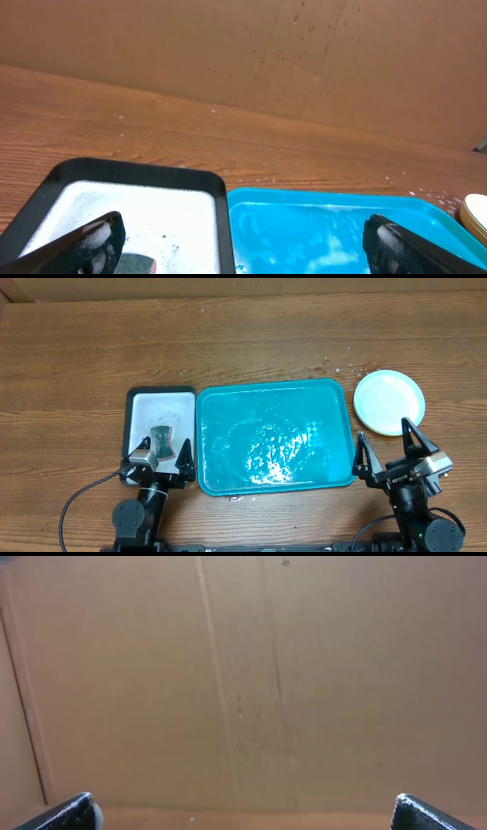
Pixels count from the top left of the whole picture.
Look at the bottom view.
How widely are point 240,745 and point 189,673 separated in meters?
0.205

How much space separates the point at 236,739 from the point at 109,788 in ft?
1.450

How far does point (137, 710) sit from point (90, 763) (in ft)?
0.837

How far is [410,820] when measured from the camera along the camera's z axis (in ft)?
0.278

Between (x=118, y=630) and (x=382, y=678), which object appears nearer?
(x=382, y=678)

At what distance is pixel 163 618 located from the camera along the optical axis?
0.728 metres

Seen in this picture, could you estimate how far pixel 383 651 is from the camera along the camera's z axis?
1.867 feet

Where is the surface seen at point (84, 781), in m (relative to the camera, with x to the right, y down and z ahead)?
(-0.479, 0.265, 0.920)

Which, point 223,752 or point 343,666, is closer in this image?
point 343,666

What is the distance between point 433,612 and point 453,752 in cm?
25.3

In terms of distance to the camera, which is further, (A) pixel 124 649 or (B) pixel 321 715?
(A) pixel 124 649

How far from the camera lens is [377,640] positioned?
0.570 metres

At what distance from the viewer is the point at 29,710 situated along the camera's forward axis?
3.157 ft

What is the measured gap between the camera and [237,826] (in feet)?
2.163

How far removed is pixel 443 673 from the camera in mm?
539

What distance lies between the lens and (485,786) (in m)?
0.542

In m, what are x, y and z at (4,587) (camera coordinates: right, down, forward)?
(-0.714, -0.317, 0.916)
